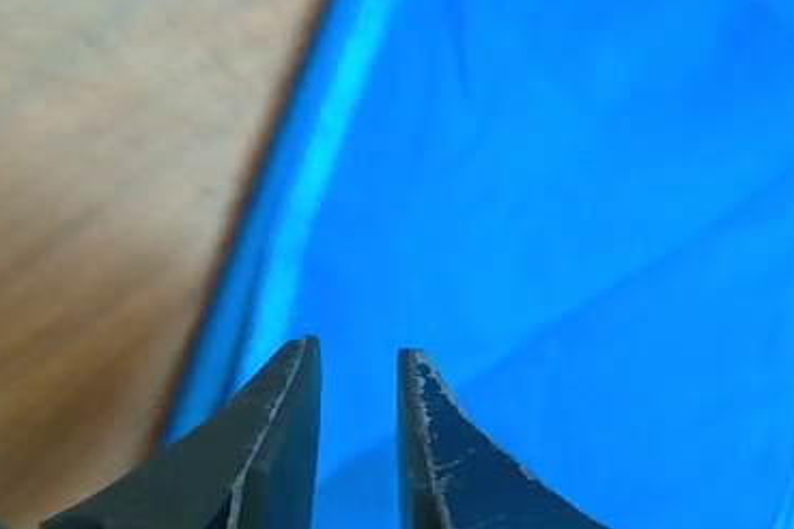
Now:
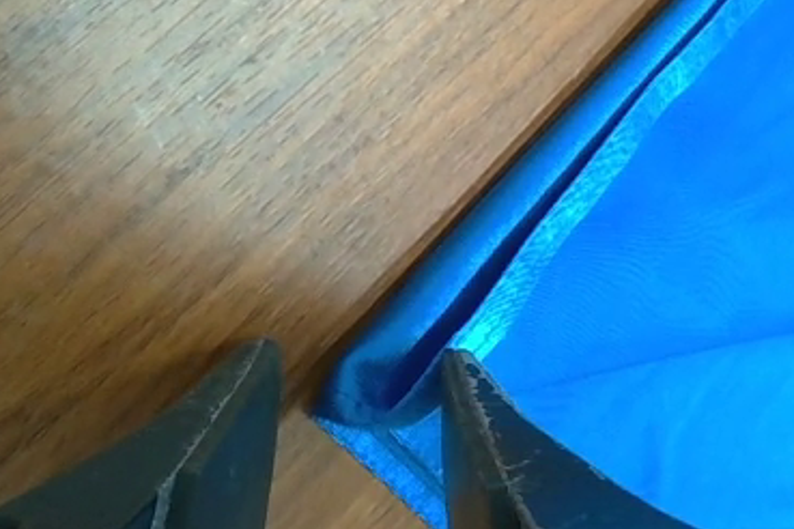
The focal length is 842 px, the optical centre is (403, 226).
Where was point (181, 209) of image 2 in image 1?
[78, 249]
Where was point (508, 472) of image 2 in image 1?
on the gripper
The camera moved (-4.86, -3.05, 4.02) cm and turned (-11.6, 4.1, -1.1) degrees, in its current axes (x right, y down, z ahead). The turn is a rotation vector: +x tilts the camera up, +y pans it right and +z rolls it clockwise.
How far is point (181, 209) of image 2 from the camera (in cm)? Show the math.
Same point in image 1: (78, 249)
Lens distortion: small
With the camera's turn undone = (78, 249) rotated by (11.6, -4.1, 1.1) degrees = (2, 68)
Parallax in x = 2 − 181 = -179 px
Pixels from centre = 2 − 403 = -401 px
Depth = (focal length × move right − pixels from centre × move ahead) / parallax = (842 × (-4.86) − (-401) × 4.02) / (-179) = (-4092.12 − (-1612.02)) / (-179) = -2480.1 / (-179) = 13.9 cm
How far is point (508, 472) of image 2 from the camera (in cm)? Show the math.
Same point in image 1: it moves with the camera, so can't triangulate
Estimated depth ≈ 9.0 cm
